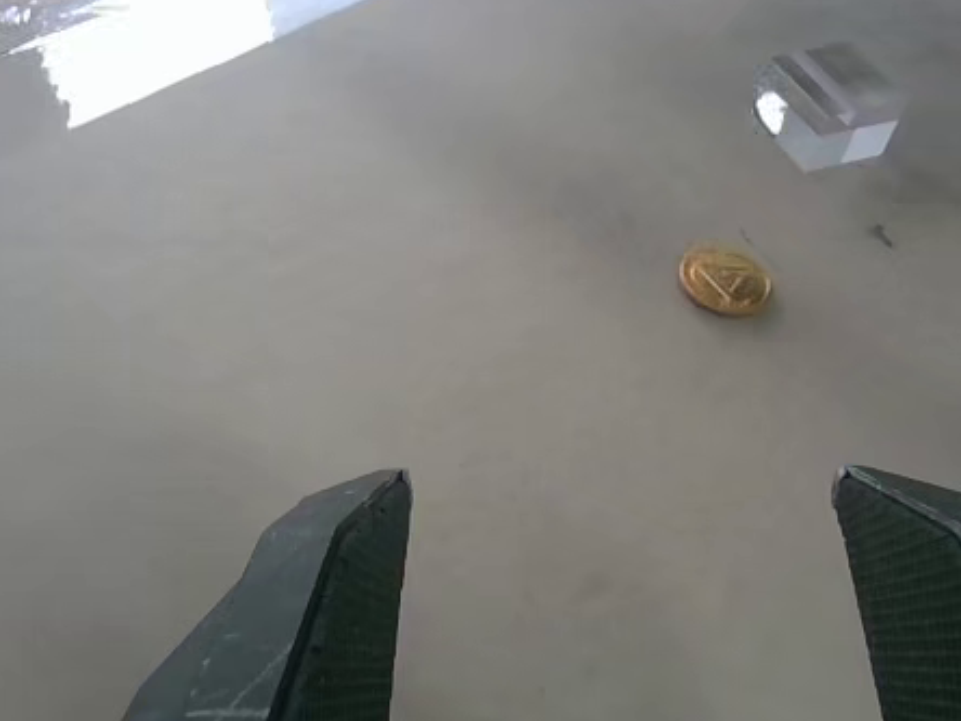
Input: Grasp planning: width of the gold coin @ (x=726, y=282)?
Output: 2cm
